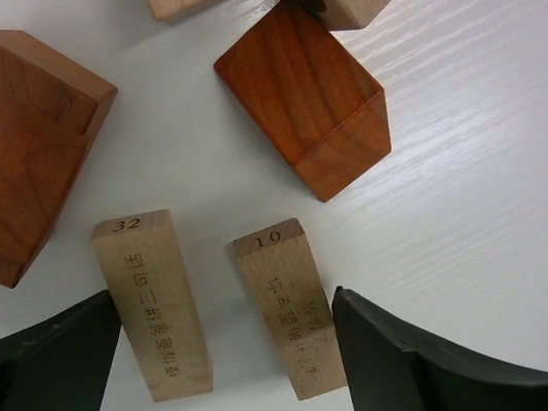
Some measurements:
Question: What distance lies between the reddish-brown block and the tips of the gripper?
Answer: about 3.0 inches

